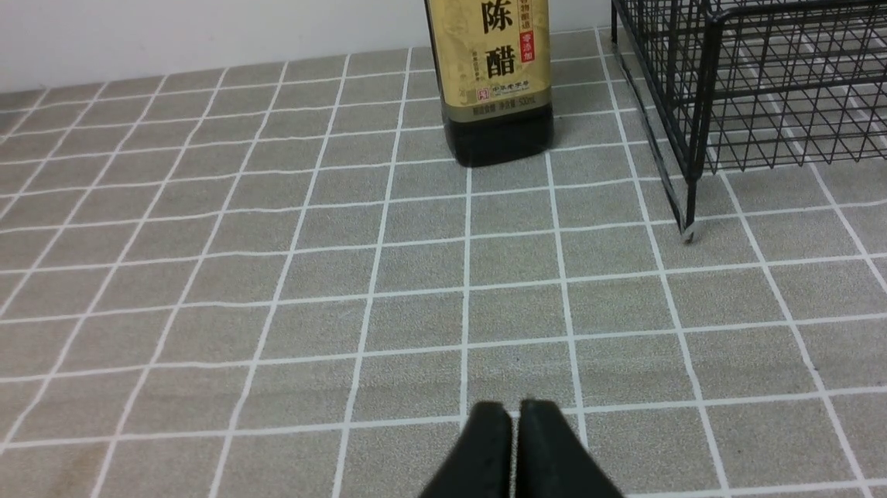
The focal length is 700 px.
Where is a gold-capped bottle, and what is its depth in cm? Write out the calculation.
Position in the image: (490, 25)
Opposite edges: (437, 79), (549, 73)
Size in pixels = √((549 - 437)² + (79 - 73)²) = 112 px
Actual size ≈ 6.1 cm
Depth = focal length · actual size / size in pixels = 700 · 6.1 / 112 = 38.1 cm
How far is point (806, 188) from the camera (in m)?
0.378
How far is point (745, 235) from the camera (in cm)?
35.3
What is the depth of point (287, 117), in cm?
48.6
